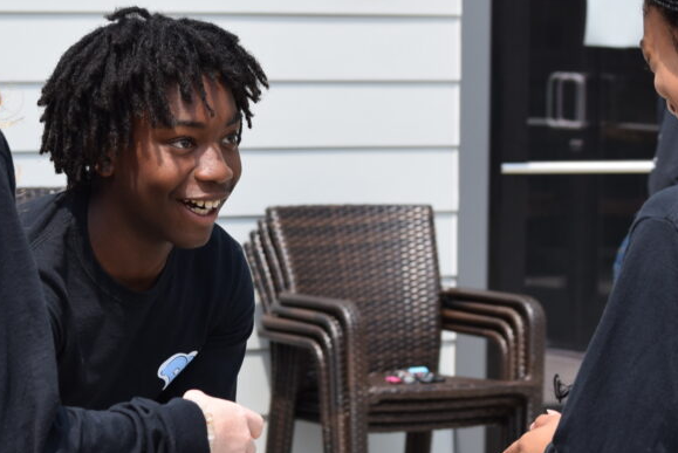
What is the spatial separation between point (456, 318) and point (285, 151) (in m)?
0.79

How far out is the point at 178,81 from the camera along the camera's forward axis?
16.2 ft

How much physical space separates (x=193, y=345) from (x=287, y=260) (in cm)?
582

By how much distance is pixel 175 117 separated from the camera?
4.90 metres

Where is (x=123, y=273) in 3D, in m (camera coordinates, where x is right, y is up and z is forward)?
(-0.31, -0.07, 4.82)

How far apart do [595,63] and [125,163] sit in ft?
26.7

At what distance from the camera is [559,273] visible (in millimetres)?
12867

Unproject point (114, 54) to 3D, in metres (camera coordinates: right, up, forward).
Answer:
(-0.34, 0.26, 5.15)

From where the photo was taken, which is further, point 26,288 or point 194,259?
point 194,259

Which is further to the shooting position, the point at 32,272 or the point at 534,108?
the point at 534,108

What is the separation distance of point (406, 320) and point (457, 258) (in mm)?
525

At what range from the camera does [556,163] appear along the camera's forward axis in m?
12.7

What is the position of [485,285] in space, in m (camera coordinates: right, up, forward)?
(0.51, -0.20, 11.82)

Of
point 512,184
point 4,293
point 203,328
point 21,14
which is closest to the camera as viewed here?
point 4,293

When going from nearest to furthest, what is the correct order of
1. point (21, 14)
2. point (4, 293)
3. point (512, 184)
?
point (4, 293)
point (21, 14)
point (512, 184)

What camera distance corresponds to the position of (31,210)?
4.96 m

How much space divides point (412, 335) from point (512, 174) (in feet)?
4.53

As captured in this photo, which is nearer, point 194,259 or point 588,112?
point 194,259

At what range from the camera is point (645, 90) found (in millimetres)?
13086

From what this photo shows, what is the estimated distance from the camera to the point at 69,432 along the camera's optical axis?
3.38 m

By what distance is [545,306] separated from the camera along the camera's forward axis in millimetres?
12880

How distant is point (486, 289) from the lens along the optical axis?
1170 centimetres

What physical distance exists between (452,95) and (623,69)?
5.54 ft
